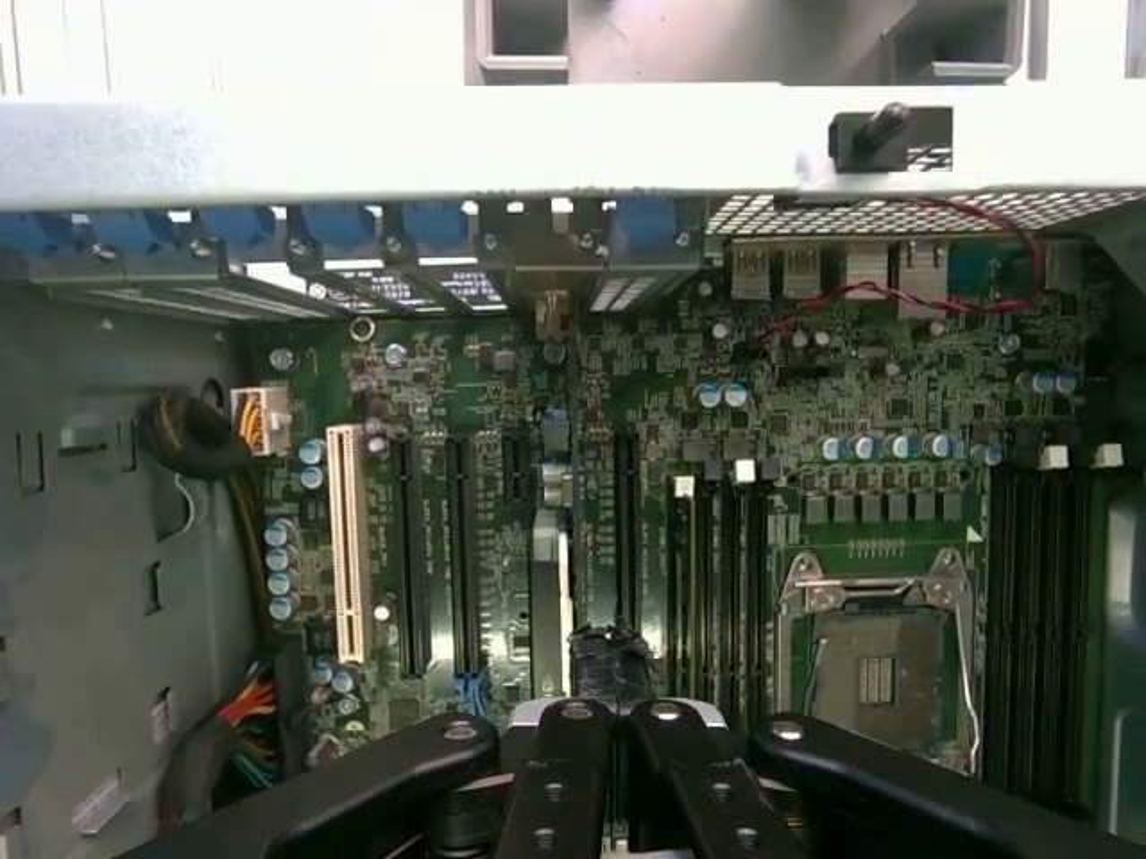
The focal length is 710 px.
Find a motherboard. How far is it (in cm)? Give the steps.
Position in the image: (742, 473)
Edges: (265, 500), (988, 510)
Size in pixels = sqrt((988 - 265)**2 + (510 - 500)**2) = 723 px
Real size ~ 27.4 cm
Distance = focal length * real size / size in pixels = 710 * 27.4 / 723 = 26.9 cm
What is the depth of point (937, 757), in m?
0.271
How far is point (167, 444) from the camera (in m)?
0.196
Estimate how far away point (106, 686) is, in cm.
18.3
